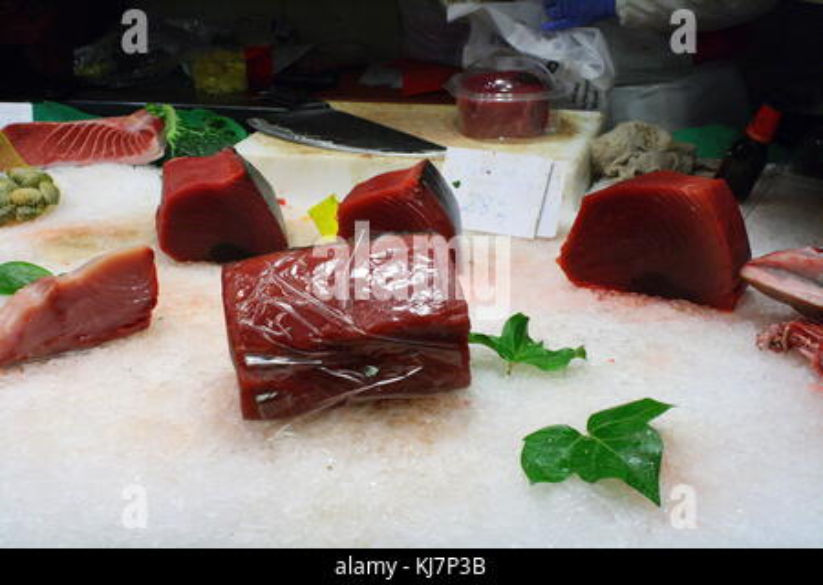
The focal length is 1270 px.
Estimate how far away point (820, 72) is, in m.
1.59
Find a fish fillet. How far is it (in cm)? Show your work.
Location: (346, 324)
Edges: (229, 340), (467, 308)
Size in the image = √((467 - 229)² + (340 - 308)²) = 240 px
Real size ≈ 18.8 cm
Depth = focal length × real size / size in the image = 1270 × 18.8 / 240 = 99.5 cm
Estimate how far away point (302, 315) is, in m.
0.99
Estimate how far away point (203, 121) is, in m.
1.53
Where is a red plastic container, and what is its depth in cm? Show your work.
Location: (503, 99)
Edges: (456, 99), (558, 95)
Size in the image = √((558 - 456)² + (99 - 95)²) = 102 px
Real size ≈ 11.8 cm
Depth = focal length × real size / size in the image = 1270 × 11.8 / 102 = 146.9 cm
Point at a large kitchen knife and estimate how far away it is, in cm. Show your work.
Location: (341, 132)
Edges: (249, 119), (445, 150)
Size in the image = √((445 - 249)² + (150 - 119)²) = 198 px
Real size ≈ 22.6 cm
Depth = focal length × real size / size in the image = 1270 × 22.6 / 198 = 145.0 cm
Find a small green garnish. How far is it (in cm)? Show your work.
Location: (600, 448)
Edges: (520, 457), (661, 443)
Size in the image = √((661 - 520)² + (457 - 443)²) = 142 px
Real size ≈ 10.7 cm
Depth = focal length × real size / size in the image = 1270 × 10.7 / 142 = 95.7 cm
